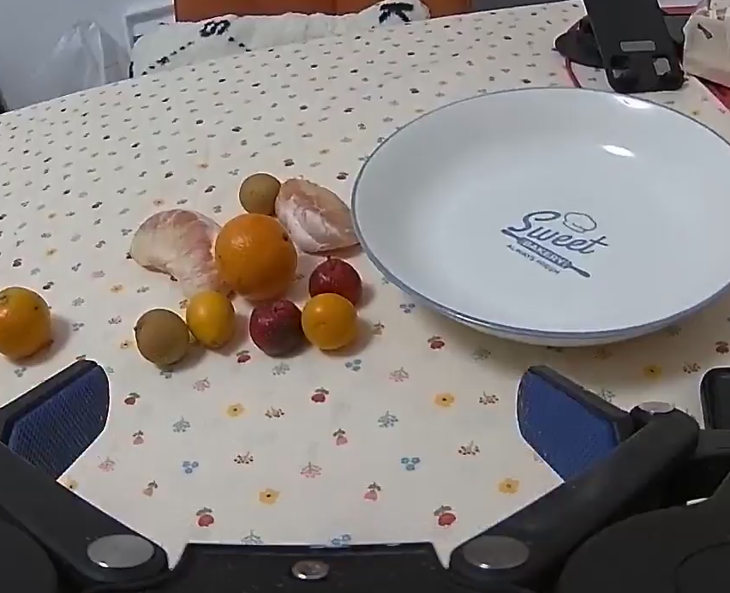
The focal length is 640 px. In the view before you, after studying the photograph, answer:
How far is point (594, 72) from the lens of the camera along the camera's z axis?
463 mm

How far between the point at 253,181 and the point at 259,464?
0.19 m

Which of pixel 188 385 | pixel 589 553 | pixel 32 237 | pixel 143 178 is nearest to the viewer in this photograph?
pixel 589 553

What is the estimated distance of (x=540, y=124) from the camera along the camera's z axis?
364 mm

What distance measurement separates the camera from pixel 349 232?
1.102 ft

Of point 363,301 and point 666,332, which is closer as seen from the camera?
point 666,332

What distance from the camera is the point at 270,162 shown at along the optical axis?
0.43 metres

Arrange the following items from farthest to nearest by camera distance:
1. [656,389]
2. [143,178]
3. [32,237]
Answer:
[143,178], [32,237], [656,389]

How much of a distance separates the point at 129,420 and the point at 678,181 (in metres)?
0.30

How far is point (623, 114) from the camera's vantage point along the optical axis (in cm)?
34.5

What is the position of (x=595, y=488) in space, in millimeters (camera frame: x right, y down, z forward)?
(28, 24, 73)

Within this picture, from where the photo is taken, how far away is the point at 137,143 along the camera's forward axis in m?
0.49

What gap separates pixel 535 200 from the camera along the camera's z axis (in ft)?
1.13

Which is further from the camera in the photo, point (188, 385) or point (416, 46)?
point (416, 46)

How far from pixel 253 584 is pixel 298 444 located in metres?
0.20

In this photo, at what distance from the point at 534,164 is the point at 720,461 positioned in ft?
0.98

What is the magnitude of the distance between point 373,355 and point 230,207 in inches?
6.34

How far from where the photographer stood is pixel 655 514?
0.06 meters

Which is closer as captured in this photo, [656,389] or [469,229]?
[656,389]

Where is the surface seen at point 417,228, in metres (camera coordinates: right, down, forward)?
(0.027, -0.035, 0.329)

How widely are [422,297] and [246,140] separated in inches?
10.44

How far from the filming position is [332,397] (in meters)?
0.27

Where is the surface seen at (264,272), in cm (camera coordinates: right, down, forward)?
(-4.8, -1.2, 30.5)
